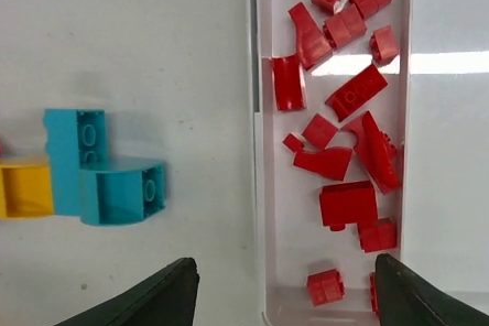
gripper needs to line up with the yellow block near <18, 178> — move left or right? left
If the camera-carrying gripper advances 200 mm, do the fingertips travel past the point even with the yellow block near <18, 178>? yes
